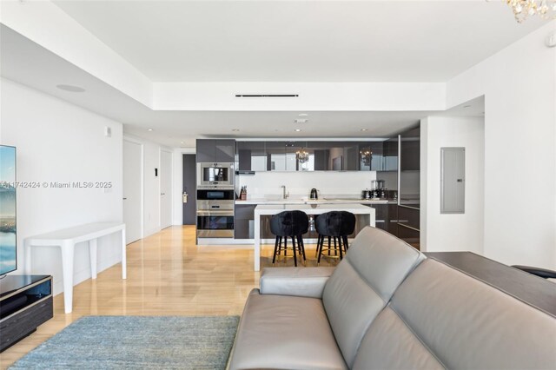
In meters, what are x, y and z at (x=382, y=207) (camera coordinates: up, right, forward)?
(-0.48, 2.24, 5.68)

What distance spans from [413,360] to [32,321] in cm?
298

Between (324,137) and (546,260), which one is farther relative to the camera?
(324,137)

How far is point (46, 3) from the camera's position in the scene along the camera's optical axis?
201 cm

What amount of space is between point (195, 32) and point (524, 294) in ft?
9.74

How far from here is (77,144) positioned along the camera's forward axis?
3.54 meters

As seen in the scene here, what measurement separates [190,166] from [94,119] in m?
3.92

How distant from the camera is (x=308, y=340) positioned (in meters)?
1.41

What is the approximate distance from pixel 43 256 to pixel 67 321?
3.08ft

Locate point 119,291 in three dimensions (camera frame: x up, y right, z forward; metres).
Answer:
(-1.29, -1.93, 3.22)

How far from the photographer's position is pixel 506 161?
273cm

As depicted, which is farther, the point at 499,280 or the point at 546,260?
the point at 546,260

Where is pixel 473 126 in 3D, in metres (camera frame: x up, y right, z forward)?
(0.92, 3.07, 4.17)

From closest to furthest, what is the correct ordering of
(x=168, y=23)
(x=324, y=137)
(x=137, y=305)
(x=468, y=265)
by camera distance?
(x=468, y=265) < (x=168, y=23) < (x=137, y=305) < (x=324, y=137)

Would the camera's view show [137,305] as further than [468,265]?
Yes

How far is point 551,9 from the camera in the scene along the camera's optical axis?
7.24 ft

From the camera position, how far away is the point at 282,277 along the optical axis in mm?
2064

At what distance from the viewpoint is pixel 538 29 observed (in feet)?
7.98

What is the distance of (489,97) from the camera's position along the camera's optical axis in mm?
2982

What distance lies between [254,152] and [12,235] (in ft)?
14.0

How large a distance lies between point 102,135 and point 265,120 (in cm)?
252

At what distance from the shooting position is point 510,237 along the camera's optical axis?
2.69 meters

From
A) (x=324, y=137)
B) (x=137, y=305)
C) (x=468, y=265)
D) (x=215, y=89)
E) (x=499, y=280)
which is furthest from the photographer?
(x=324, y=137)
